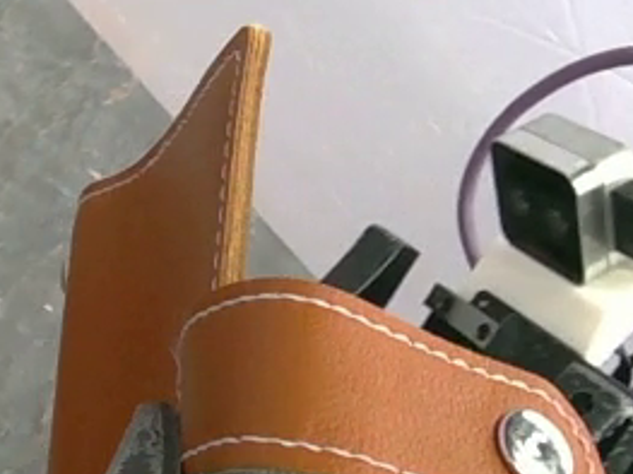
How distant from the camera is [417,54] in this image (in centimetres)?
76.7

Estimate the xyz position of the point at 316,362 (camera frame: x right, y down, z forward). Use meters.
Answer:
(0.000, 0.013, 0.108)

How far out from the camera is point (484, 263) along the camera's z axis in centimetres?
36.2

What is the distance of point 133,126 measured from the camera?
2.412 ft

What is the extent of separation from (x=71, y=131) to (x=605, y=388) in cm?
46.2

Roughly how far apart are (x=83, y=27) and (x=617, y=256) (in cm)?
55.2

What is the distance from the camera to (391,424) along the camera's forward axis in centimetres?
10.8

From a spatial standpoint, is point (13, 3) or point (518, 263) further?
point (13, 3)

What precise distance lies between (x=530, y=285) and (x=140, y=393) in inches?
8.57

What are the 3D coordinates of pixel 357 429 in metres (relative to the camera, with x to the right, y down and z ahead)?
(0.004, 0.020, 0.106)

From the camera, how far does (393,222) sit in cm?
79.8

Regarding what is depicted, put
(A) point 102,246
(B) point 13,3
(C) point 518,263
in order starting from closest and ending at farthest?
(A) point 102,246
(C) point 518,263
(B) point 13,3

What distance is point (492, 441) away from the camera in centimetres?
11.3

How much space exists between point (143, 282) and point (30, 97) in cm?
53.4

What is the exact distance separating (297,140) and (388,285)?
0.459 metres

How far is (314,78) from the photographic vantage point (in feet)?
2.601

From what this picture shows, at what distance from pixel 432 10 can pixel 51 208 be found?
0.319 m

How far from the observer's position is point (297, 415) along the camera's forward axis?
0.105 m

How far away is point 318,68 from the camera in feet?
2.592

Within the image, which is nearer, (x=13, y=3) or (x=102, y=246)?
(x=102, y=246)

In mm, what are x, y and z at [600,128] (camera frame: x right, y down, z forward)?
(192, -73, 740)

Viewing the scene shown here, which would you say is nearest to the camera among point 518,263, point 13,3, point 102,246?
point 102,246
